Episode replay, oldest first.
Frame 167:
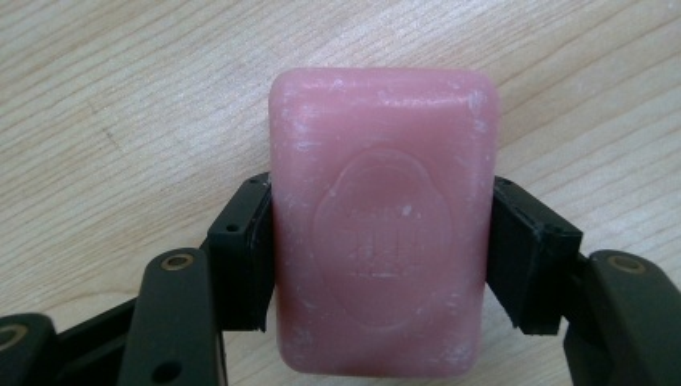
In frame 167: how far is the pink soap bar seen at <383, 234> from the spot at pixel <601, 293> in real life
roughly 40 mm
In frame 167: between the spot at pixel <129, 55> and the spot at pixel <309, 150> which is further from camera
the spot at pixel <129, 55>
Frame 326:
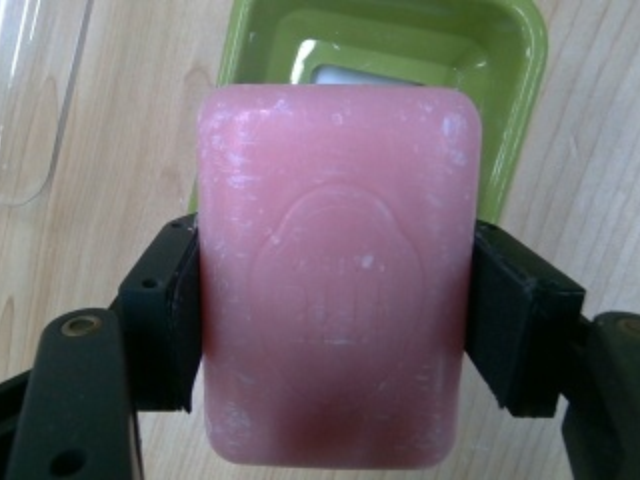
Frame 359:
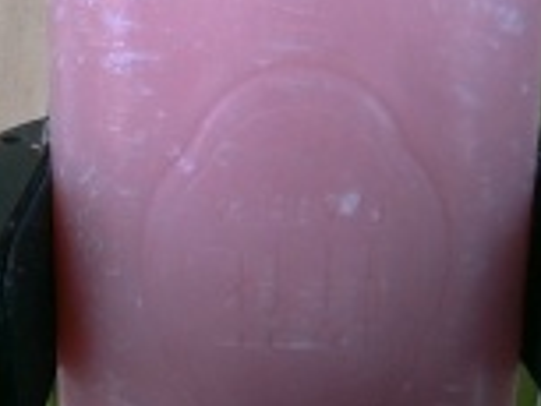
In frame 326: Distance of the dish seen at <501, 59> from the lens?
roughly 132 mm
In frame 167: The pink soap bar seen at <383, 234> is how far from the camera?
roughly 76 mm
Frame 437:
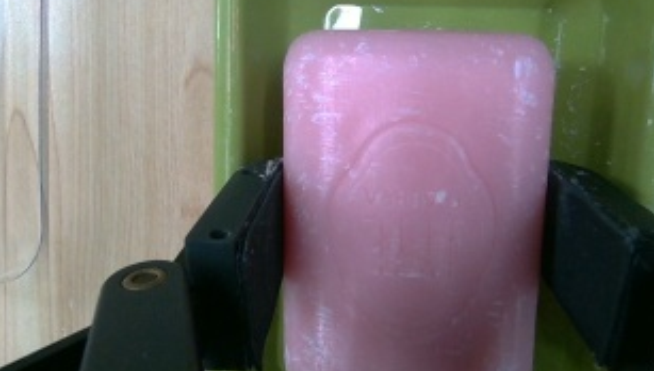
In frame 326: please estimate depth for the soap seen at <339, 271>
roughly 77 mm
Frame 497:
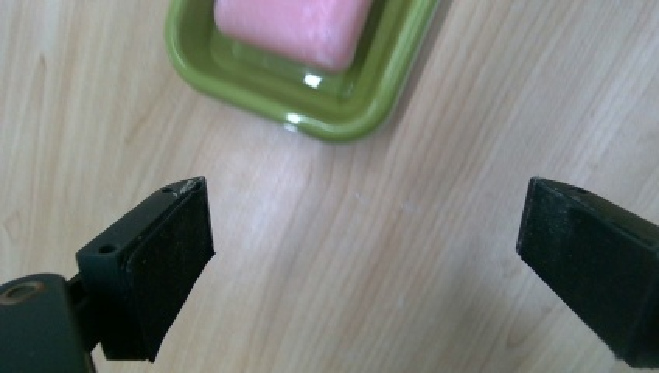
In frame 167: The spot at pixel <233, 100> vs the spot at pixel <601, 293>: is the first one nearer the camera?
no
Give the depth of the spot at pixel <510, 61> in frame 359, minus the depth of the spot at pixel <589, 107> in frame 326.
-80 mm
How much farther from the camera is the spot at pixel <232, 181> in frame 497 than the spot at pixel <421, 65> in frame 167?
71 mm
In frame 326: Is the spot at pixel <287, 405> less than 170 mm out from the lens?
yes
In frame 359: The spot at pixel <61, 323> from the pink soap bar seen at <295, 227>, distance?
roughly 29 mm
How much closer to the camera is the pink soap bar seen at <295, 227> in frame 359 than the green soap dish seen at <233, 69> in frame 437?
20 mm
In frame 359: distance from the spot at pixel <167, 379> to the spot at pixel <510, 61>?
roughly 47 mm
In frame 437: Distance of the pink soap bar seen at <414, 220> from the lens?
roughly 75 mm
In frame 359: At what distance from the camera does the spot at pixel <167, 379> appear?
roughly 82 mm
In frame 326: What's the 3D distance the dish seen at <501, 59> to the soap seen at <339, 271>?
roughly 95 mm
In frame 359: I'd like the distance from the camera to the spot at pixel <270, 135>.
roughly 75 mm
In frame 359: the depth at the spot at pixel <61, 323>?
roughly 84 mm
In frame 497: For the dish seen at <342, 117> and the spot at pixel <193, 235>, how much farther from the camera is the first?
roughly 42 mm
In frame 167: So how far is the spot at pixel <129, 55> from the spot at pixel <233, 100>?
roughly 34 mm
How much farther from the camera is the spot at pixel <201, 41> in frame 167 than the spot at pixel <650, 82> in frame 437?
23 mm
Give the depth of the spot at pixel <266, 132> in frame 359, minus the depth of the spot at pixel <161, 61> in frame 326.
-91 mm
